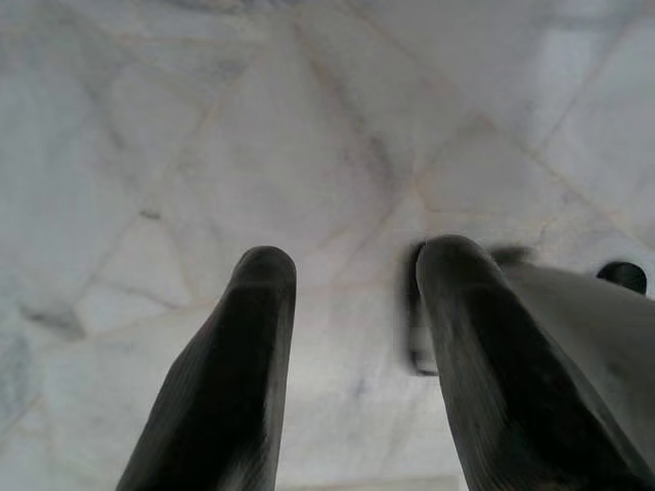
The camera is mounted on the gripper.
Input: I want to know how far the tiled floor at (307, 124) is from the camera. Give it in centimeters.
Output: 61.8
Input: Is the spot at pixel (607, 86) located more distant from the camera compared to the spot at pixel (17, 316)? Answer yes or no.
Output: no
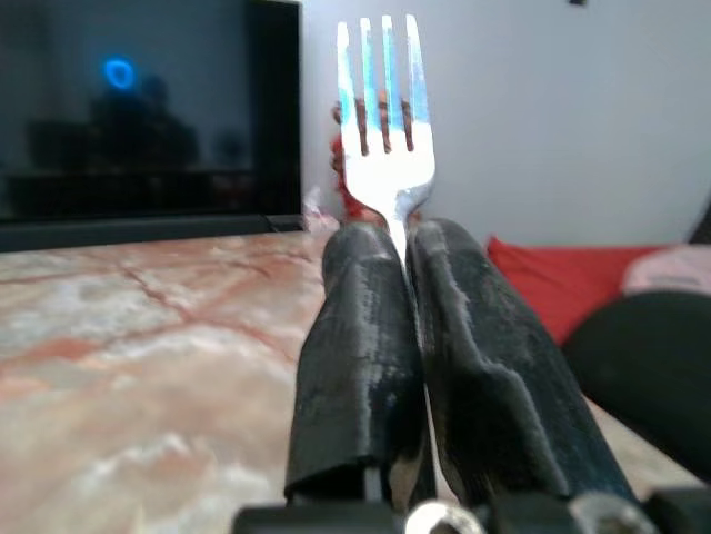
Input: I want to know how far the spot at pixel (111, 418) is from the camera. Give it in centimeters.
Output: 32.3
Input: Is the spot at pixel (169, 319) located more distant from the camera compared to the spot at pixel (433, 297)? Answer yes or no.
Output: yes
